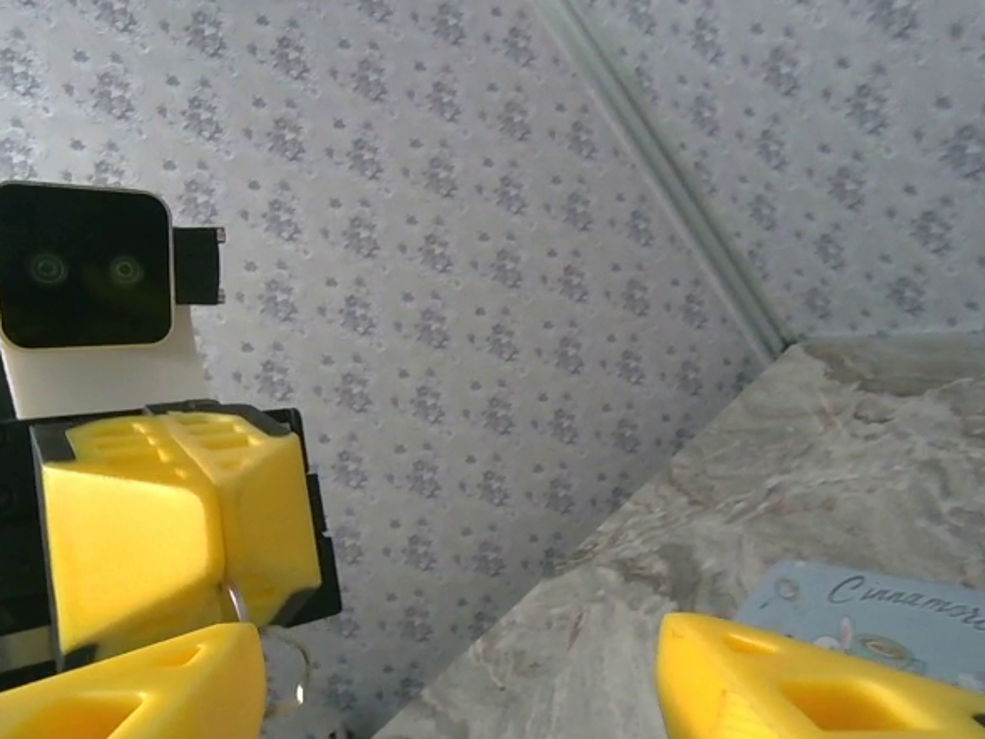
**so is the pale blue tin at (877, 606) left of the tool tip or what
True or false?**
False

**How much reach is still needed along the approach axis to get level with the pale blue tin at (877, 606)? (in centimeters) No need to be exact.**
19 centimeters

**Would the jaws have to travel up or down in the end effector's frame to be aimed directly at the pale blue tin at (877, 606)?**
Down

